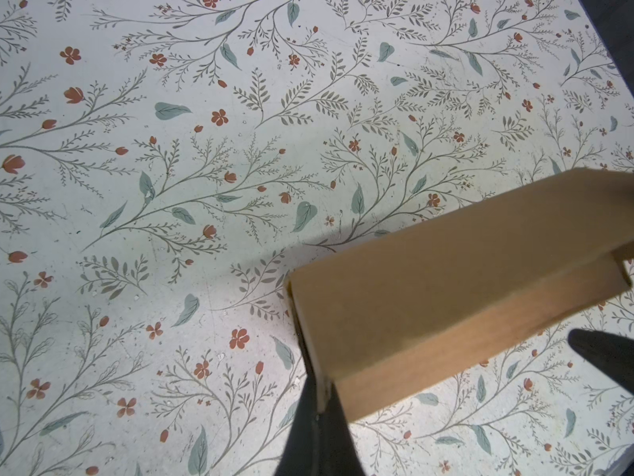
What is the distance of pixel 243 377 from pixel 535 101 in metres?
0.484

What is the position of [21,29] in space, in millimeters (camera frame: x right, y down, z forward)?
(-272, -179, 247)

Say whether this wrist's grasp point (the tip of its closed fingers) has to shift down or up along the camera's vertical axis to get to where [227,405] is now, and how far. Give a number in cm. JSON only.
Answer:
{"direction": "down", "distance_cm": 7.9}

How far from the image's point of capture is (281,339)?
240 millimetres

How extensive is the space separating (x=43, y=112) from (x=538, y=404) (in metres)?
0.546

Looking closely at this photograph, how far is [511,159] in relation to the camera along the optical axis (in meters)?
0.337

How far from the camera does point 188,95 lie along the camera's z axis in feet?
0.877

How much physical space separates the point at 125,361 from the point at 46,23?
0.988ft

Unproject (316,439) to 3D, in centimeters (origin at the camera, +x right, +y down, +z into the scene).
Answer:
(0.0, 4.7, 6.7)

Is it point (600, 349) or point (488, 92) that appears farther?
point (488, 92)

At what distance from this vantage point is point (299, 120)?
0.288 meters

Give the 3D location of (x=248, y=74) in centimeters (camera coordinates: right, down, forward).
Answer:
(-7.3, -16.3, 28.6)

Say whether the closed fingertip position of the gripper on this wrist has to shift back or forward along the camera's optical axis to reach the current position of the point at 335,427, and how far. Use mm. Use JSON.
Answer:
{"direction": "back", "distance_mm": 24}

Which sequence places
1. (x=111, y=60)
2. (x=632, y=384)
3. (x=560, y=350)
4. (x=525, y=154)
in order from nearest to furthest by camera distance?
(x=632, y=384)
(x=111, y=60)
(x=560, y=350)
(x=525, y=154)

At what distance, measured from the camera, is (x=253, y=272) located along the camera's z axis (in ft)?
0.811

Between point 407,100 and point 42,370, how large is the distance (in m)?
0.421

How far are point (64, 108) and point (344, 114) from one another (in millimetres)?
266

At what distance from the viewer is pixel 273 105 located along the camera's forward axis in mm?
285

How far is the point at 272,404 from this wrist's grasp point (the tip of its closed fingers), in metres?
0.162

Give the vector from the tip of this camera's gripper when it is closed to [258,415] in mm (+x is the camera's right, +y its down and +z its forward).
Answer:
(-49, 89, 131)

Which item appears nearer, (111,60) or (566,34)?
(111,60)

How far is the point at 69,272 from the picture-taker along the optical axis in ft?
0.714

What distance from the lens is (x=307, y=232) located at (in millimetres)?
265

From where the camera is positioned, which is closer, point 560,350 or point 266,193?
point 266,193

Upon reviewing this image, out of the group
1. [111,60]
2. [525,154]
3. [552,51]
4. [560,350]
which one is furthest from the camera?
[552,51]

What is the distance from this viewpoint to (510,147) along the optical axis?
1.119 ft

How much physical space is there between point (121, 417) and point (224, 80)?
11.67 inches
